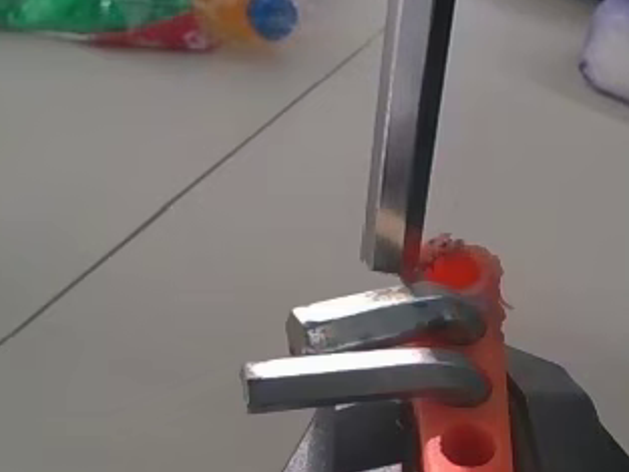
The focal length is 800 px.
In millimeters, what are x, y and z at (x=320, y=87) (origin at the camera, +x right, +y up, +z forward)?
(4, 86, 475)

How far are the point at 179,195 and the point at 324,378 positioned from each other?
31.0 cm

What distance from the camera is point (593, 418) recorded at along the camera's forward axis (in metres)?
0.074

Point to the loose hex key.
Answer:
(425, 29)

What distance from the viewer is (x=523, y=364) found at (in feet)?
0.272

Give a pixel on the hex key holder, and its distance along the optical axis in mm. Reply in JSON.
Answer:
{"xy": [465, 430], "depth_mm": 73}

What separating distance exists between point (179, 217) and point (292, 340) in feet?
0.937

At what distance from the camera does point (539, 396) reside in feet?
0.254

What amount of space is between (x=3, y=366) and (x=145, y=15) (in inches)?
10.29

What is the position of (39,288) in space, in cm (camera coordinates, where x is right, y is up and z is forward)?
(-10.6, -2.1, 31.1)

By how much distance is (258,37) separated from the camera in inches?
19.00

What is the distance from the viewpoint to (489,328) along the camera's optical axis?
79 mm

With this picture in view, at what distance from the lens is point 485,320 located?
0.078 meters

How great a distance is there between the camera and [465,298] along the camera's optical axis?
0.077 m

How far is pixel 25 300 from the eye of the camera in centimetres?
30.4
